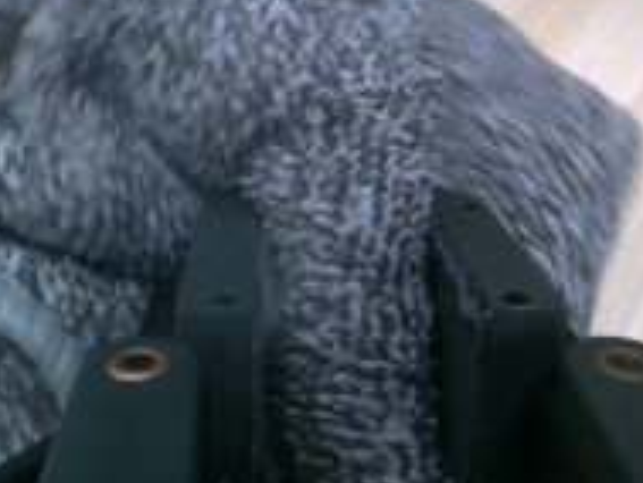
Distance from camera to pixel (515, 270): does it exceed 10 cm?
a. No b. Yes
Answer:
a
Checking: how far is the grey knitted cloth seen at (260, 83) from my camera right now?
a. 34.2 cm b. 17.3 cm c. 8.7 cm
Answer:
c
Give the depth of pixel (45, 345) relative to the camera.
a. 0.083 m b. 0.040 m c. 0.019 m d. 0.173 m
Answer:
a
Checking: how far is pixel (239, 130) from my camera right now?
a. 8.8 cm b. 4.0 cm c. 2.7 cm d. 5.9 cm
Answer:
a
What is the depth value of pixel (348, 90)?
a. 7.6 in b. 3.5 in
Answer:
b
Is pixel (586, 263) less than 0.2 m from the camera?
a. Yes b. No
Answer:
a
